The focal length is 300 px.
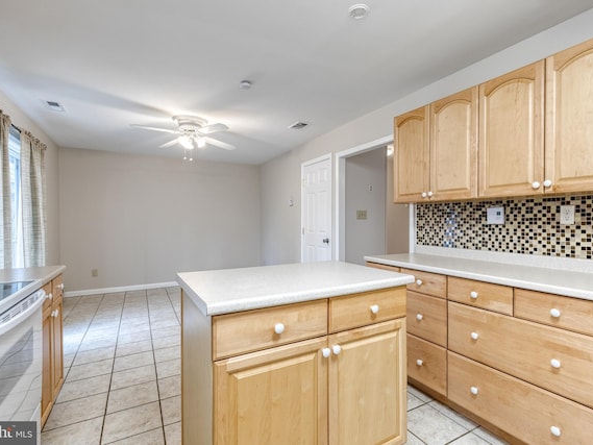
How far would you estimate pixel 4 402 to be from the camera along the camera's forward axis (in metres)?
1.19

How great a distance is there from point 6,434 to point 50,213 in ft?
13.3

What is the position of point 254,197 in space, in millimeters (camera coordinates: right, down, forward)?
(-869, -520, 6333)

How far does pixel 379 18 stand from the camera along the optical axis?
1.81m

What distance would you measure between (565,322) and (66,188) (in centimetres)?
609

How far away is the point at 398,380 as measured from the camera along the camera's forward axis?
4.61 ft

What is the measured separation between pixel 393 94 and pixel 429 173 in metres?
1.02

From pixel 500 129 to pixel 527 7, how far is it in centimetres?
66

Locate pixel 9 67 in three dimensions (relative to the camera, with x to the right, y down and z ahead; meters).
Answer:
(-2.20, -1.19, 2.34)

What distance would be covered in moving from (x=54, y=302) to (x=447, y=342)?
2.52 metres

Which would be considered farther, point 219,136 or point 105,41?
point 219,136

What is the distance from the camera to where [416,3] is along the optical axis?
1.68 metres

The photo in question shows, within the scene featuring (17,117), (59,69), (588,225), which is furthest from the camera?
(17,117)

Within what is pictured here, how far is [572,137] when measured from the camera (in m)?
1.56

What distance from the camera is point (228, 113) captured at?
131 inches

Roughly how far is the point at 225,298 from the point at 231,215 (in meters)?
5.16

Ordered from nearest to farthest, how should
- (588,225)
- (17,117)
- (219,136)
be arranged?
(588,225), (17,117), (219,136)

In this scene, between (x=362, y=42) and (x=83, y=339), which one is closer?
(x=362, y=42)

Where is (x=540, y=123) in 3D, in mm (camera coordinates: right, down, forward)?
(1358, -551, 1685)

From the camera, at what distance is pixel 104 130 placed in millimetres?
3947

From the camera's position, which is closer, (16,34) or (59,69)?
(16,34)

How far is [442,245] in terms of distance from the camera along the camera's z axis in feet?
8.63

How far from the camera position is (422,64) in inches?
91.9
